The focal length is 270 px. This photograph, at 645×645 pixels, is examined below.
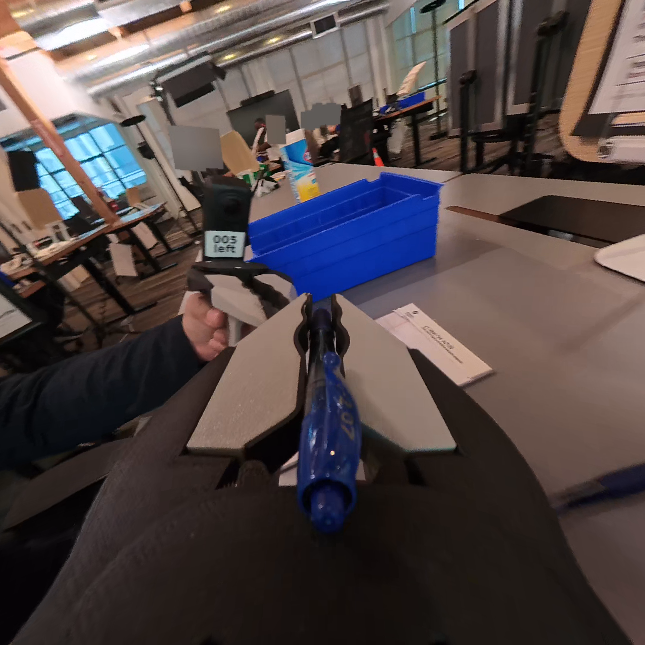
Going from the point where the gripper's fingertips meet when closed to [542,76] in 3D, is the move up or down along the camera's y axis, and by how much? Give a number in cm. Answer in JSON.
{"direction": "up", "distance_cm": 52.5}

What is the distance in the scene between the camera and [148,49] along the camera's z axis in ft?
14.095

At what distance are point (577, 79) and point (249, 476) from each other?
0.412m

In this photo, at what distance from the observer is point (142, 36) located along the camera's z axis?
13.681ft

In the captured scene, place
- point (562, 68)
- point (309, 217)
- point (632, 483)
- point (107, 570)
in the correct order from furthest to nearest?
point (562, 68)
point (309, 217)
point (632, 483)
point (107, 570)

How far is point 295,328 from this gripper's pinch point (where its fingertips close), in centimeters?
5.1

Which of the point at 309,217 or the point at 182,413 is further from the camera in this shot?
the point at 309,217

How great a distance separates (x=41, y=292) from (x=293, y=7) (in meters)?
5.954

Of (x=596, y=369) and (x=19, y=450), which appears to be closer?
(x=596, y=369)

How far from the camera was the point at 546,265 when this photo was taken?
32.2cm

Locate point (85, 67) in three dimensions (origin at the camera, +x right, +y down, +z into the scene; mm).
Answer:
(-3626, -3898, 4135)

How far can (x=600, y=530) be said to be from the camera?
0.143 metres

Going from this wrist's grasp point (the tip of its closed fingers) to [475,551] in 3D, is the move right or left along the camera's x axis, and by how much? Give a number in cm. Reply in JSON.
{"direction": "right", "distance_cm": 2.6}

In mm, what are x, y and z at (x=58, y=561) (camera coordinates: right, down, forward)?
(-360, 325, 368)

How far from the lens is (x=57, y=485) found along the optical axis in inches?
19.37

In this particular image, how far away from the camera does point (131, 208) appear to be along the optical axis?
14.823 ft

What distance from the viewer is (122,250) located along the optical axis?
368.0cm

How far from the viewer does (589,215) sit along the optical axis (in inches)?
14.79

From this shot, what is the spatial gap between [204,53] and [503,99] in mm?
1307

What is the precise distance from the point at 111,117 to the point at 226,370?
286.49 inches

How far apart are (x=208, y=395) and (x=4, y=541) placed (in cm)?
54.4

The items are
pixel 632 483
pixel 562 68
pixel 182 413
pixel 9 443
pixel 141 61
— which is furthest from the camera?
pixel 141 61

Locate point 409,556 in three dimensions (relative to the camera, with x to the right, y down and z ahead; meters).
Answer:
(0.014, 0.038, 0.044)

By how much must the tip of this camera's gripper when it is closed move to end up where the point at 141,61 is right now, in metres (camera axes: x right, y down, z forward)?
(-2.974, -4.266, 4.288)

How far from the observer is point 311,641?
0.119ft

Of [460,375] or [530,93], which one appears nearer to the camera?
[460,375]

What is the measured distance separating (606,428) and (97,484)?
27.20 inches
